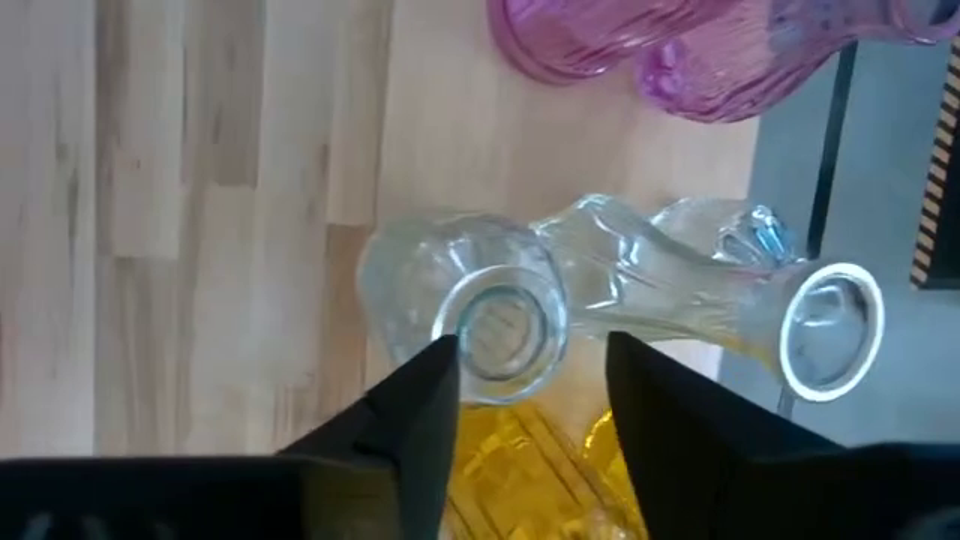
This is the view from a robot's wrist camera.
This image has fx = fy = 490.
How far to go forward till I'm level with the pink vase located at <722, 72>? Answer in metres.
0.105 meters
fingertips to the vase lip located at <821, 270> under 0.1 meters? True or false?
True
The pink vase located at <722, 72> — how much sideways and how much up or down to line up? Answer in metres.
Right by 0.079 meters, then up by 0.061 meters
